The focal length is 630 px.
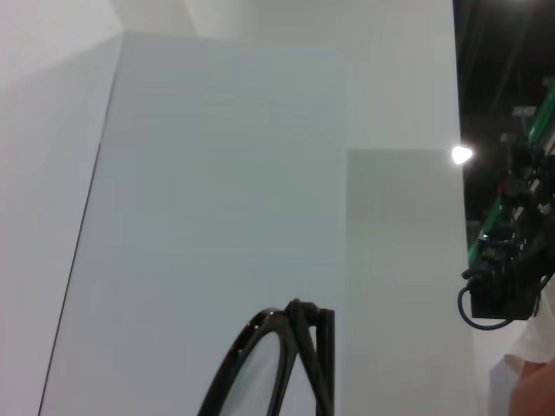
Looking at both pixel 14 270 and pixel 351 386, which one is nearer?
pixel 14 270

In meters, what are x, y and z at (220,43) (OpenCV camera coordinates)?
(-0.100, -0.290, 1.103)

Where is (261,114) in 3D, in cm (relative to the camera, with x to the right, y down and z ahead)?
(-2.8, -15.8, 105.5)

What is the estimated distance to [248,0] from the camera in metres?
2.437

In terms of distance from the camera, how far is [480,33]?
4708 millimetres

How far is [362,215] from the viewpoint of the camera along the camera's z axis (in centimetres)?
207.8

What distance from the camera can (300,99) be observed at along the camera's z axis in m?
1.070

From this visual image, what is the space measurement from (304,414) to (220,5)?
56.81 inches

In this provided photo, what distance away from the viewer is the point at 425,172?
2115 millimetres

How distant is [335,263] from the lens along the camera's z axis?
966 millimetres

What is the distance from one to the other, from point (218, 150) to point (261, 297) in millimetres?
255

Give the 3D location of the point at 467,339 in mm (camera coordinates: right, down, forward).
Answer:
(574, 397, 1929)

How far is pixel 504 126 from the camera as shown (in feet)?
18.916

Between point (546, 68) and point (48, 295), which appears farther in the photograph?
point (546, 68)

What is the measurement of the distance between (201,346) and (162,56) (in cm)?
50.9

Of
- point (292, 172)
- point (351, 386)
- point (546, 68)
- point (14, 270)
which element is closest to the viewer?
point (14, 270)

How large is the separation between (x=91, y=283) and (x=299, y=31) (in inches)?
66.92

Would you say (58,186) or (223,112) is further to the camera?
(223,112)

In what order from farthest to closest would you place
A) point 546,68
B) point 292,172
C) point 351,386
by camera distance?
point 546,68
point 351,386
point 292,172

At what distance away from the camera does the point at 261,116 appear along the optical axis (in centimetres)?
105.4

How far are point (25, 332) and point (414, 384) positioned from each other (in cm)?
133.1

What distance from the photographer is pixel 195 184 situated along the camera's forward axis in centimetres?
100.1

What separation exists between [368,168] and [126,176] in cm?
126.8
